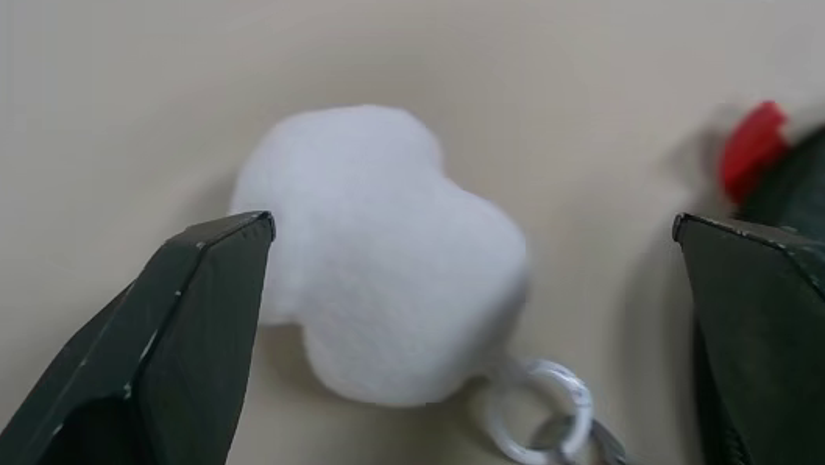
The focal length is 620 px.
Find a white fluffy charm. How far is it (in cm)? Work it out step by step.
Position in the image: (381, 253)
Edges: (324, 385), (507, 215)
Size in the image = √((507 - 324)² + (385 - 215)²) = 250 px
Physical size ≈ 4.9 cm
Distance from the camera = focal length · physical size / size in the image = 620 · 4.9 / 250 = 12.2 cm
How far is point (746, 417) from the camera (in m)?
0.08
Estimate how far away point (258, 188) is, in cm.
10.9
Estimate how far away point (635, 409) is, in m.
0.13
